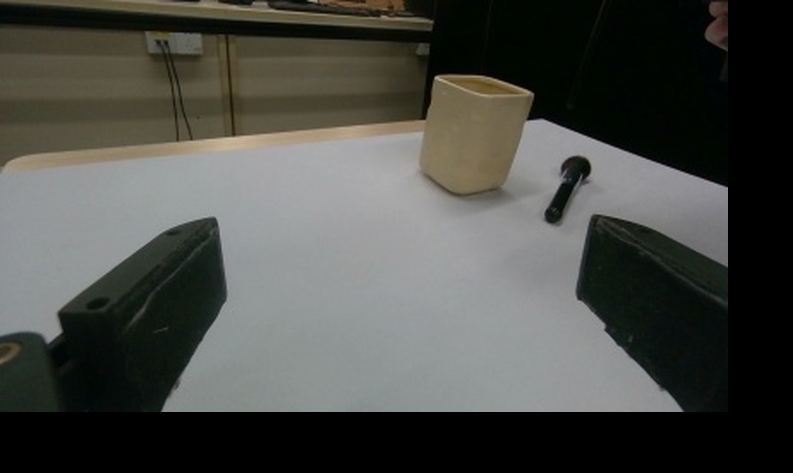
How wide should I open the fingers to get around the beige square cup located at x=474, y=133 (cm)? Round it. Around 10 cm.
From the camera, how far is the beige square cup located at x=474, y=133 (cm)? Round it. Around 35 cm.
